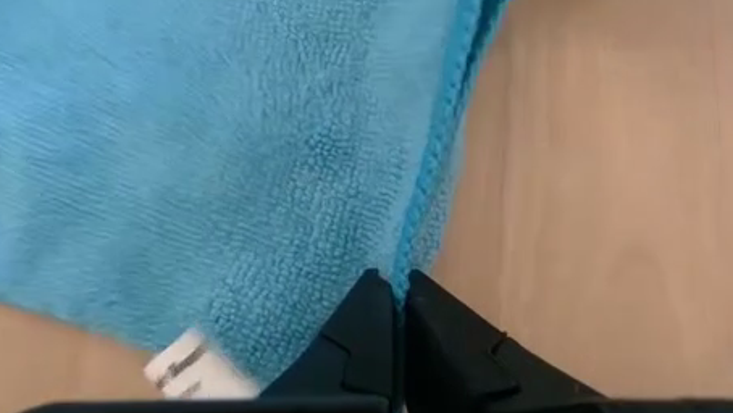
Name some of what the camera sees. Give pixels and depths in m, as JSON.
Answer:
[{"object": "white label", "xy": [191, 367], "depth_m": 0.110}]

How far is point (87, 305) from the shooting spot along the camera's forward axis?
11.5 cm

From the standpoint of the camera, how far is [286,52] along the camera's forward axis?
0.419ft

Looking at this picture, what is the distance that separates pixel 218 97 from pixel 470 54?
2.45 inches

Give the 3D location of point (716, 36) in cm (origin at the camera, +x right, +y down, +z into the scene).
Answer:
(8.4, -4.1, 12.9)

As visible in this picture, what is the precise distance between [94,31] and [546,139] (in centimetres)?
11.7

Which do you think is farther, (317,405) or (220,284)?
(220,284)

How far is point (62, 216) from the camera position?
0.393 feet

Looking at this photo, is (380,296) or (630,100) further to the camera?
(630,100)

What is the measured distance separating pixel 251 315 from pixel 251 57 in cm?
6.3

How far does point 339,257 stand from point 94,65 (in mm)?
80

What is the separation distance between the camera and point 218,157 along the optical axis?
0.403ft

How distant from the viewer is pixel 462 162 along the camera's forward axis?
12.3 cm

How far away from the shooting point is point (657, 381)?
0.361 ft

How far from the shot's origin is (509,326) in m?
0.113

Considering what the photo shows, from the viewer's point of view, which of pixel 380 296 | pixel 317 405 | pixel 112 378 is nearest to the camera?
pixel 317 405

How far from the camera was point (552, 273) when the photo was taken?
0.116 m

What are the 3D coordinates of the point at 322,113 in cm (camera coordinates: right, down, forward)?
(-1.1, -2.2, 12.4)
